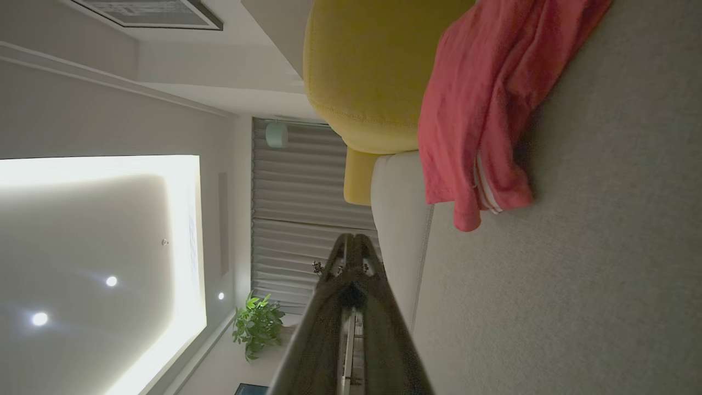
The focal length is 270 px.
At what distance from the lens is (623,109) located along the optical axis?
12.4 cm

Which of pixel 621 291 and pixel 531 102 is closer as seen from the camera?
pixel 621 291

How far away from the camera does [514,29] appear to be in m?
0.17

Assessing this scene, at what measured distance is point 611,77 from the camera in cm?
12.9

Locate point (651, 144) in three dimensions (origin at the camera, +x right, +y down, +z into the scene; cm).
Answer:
(13.3, -3.3, 11.4)

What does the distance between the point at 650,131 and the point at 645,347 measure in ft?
0.32

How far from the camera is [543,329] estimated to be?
169mm

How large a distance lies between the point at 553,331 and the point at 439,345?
15.7 centimetres

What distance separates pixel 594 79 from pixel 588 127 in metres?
0.02

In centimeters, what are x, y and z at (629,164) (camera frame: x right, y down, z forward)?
(13.1, -2.6, 12.2)

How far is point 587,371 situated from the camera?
142mm

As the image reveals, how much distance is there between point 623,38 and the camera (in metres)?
0.12

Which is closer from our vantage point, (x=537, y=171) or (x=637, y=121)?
(x=637, y=121)

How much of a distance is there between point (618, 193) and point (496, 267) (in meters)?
0.10

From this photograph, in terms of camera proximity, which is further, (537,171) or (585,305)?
(537,171)

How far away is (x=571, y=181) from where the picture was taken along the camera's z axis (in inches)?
5.97

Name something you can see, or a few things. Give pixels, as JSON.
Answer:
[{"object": "garment", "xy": [482, 109]}]

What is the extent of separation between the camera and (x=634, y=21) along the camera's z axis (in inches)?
4.58
